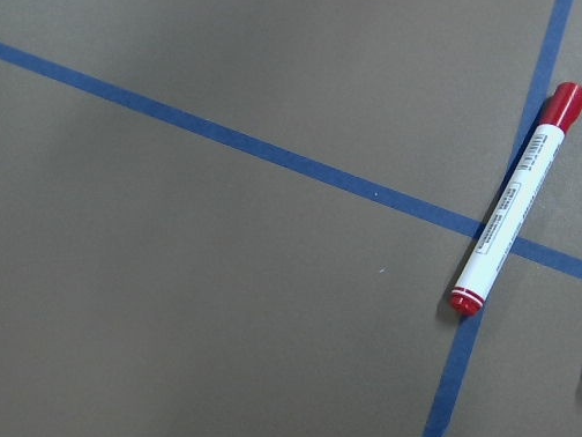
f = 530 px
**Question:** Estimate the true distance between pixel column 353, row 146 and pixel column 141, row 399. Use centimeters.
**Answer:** 17.4

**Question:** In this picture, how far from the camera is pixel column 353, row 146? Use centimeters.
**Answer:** 30.2

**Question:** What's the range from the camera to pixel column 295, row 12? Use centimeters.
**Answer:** 33.1

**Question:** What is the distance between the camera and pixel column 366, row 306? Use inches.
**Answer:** 10.8

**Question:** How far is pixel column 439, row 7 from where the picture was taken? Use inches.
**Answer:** 13.0

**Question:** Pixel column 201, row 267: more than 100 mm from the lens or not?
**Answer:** yes

